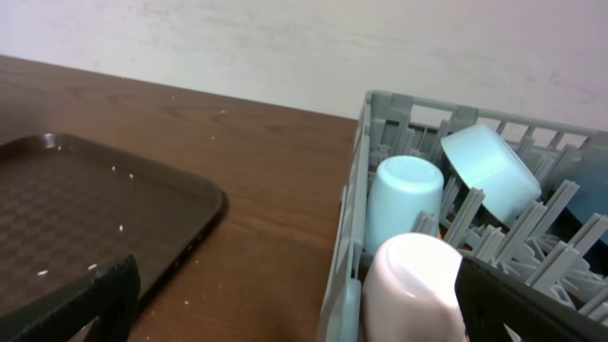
Straight-line range from the fingertips to the pink cup: four inches.
